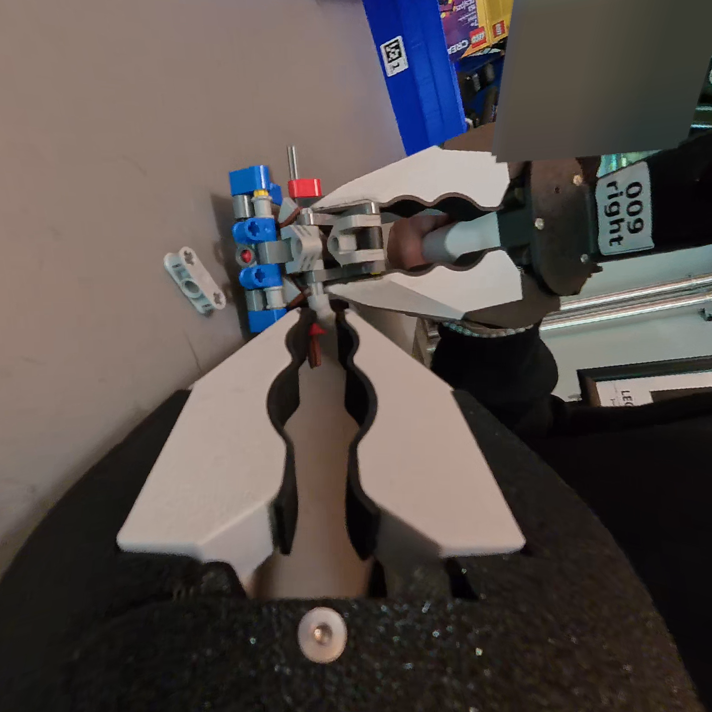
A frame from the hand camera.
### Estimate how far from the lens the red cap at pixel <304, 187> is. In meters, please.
0.147 m

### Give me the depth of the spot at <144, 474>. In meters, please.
0.072 m

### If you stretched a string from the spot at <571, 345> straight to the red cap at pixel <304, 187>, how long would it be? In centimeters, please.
416.2 cm

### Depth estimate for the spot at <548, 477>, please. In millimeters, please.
79 mm

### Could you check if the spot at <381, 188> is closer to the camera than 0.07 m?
No

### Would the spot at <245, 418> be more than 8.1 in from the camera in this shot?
No

